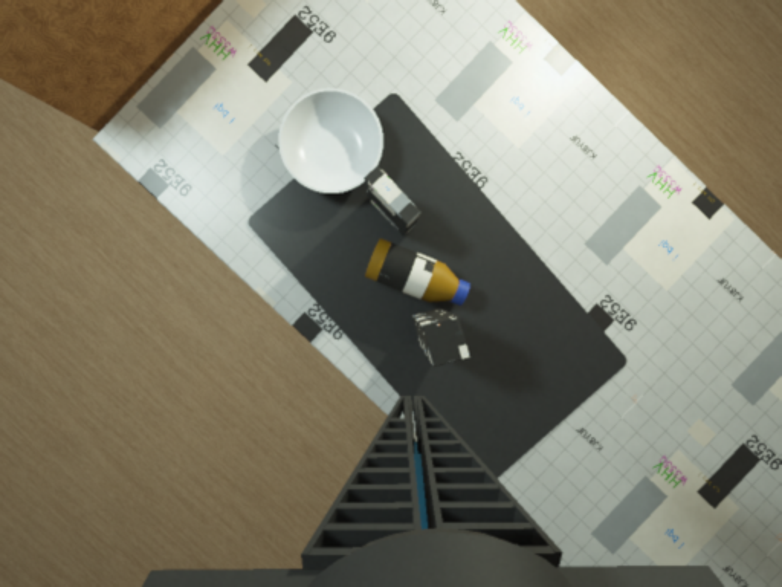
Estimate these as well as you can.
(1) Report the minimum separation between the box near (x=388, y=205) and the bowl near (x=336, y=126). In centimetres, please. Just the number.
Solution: 1
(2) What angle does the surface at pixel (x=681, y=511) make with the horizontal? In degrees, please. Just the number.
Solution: 0
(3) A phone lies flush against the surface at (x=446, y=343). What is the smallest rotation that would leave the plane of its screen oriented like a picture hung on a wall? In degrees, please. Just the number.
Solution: 90
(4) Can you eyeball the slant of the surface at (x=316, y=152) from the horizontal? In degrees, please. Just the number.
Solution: 1
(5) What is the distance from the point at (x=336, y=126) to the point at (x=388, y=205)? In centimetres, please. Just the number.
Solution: 16
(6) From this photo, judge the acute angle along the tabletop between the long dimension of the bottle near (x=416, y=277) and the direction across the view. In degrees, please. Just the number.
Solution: 22
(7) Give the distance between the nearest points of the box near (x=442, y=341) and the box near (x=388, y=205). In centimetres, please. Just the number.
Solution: 10
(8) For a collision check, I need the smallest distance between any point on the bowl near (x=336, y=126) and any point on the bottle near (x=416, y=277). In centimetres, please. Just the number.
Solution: 7
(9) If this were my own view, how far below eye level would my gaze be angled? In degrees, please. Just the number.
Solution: 89
